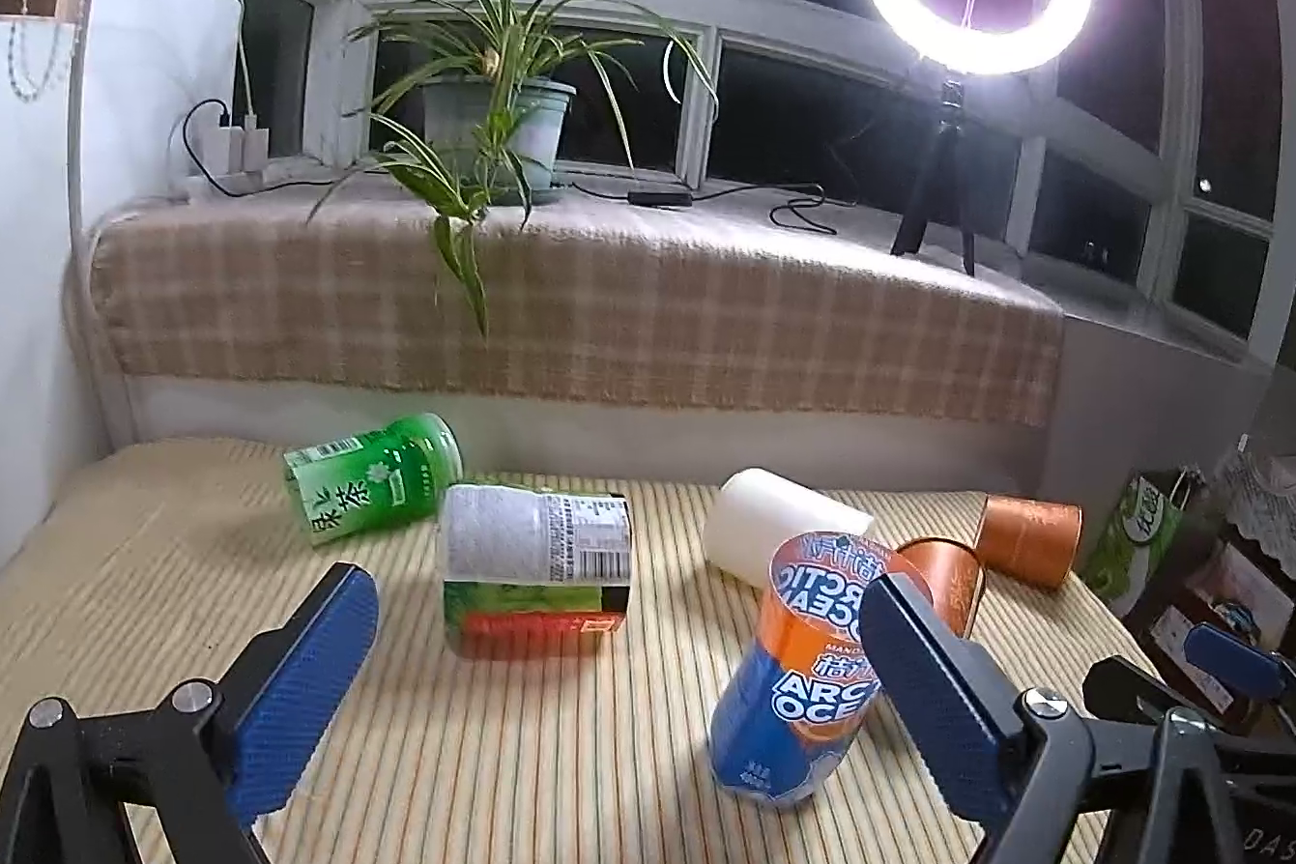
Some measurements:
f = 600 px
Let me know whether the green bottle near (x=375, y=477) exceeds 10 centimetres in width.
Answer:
No
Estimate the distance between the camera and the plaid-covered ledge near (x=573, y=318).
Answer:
The depth is 43.8 centimetres.
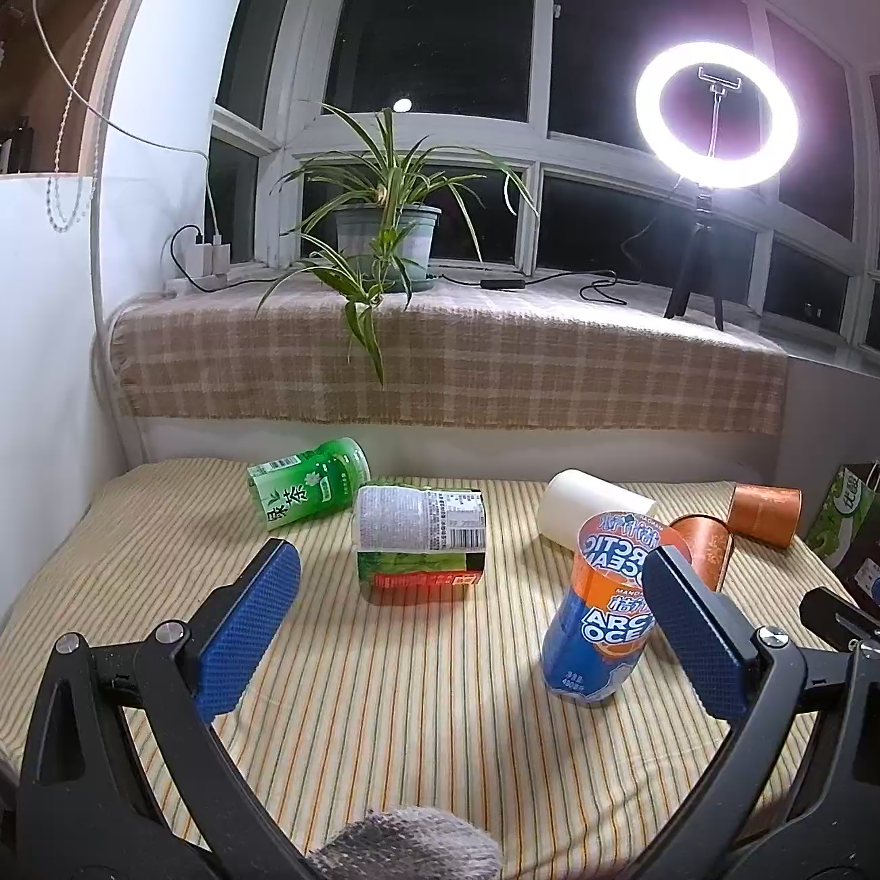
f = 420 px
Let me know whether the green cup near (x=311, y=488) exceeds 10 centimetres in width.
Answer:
No
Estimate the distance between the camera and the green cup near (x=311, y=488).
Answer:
The depth is 37.0 centimetres.
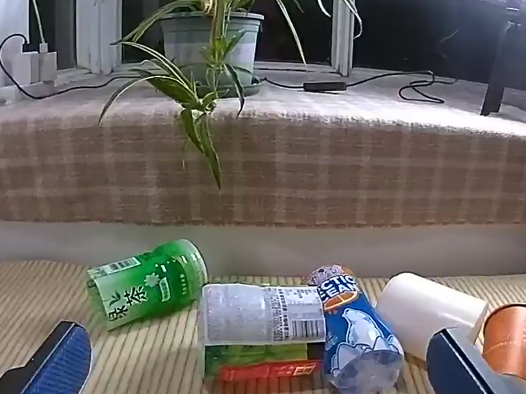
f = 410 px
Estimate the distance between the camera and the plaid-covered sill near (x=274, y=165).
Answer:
The depth is 45.3 centimetres.
